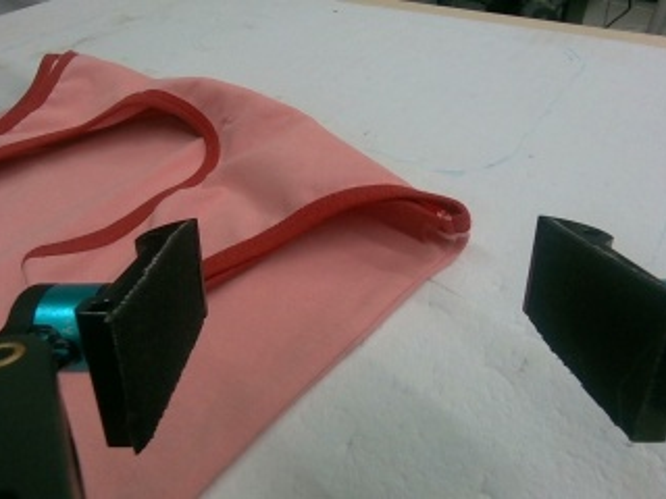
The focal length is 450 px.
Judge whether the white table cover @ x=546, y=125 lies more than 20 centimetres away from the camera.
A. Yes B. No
A. Yes
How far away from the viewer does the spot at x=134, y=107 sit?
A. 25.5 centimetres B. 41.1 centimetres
A. 25.5 centimetres
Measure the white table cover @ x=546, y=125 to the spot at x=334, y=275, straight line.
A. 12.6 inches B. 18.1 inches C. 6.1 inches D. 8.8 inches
C. 6.1 inches
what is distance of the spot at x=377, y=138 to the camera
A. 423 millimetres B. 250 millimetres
B. 250 millimetres
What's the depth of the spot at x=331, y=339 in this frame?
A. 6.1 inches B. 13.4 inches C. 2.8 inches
A. 6.1 inches
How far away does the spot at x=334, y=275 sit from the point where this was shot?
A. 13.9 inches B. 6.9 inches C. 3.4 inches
B. 6.9 inches
